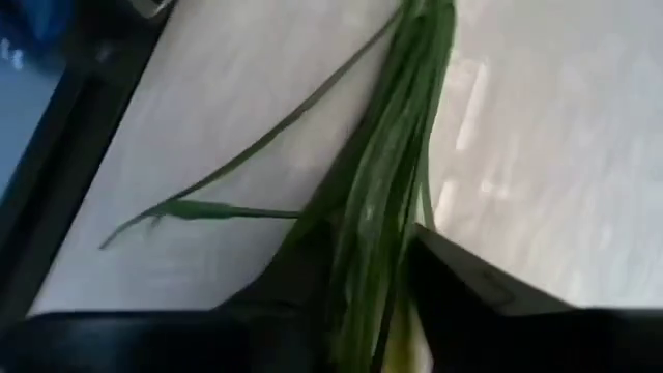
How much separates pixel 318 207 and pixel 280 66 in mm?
44

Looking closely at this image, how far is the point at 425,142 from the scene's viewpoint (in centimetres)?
11.1

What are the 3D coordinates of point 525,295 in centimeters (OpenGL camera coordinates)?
(3.6, -2.1, -6.2)

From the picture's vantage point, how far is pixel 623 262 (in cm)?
12.2

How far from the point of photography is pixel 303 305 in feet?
0.199

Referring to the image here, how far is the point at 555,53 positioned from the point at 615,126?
3.5 centimetres

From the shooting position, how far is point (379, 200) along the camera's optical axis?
0.107m

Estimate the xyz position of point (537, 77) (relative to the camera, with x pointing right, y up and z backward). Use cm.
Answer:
(7.2, 3.7, -11.6)

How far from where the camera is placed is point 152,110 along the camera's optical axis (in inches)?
3.67

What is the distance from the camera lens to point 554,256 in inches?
4.61

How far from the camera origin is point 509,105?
0.371 feet

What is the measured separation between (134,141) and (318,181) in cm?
5.4

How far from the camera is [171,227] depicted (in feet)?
0.322

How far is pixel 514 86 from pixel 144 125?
0.117 meters

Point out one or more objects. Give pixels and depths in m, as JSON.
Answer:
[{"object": "green stems", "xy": [378, 238], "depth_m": 0.105}]

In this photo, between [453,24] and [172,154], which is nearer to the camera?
[172,154]

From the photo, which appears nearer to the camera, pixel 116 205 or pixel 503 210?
pixel 116 205
